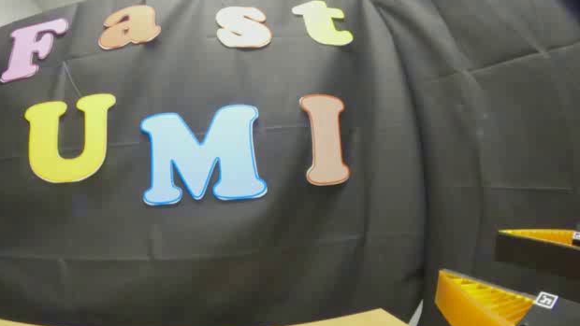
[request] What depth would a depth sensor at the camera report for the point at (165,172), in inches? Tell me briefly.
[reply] Depth: 28.0 in.
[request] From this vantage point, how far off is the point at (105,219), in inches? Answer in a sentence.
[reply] It's roughly 25.3 in from the lens.
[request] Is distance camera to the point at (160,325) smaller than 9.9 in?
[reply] no
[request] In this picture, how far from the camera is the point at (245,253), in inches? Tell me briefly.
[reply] 29.1 in.
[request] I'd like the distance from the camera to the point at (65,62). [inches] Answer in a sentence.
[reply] It's 27.3 in away.
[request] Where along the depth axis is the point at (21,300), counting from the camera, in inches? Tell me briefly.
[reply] Roughly 19.5 in.
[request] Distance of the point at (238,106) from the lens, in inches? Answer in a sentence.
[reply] It's roughly 32.0 in from the lens.
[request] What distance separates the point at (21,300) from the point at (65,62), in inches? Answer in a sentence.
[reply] That's roughly 33.8 in.
